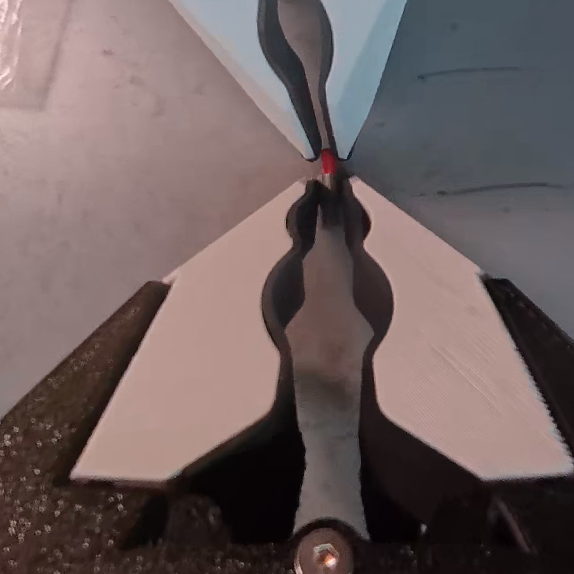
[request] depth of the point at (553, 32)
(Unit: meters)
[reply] The depth is 0.141 m.
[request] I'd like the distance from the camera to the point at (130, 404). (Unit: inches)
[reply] 3.0 in or so.
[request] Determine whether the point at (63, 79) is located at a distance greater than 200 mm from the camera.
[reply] Nope
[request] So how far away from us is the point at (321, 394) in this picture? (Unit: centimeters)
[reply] Somewhere near 15.2 cm.
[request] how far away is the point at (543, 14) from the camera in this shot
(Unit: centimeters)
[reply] Maybe 14.1 cm.
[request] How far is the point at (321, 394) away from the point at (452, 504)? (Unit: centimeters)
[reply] Straight line: 9.0 cm.
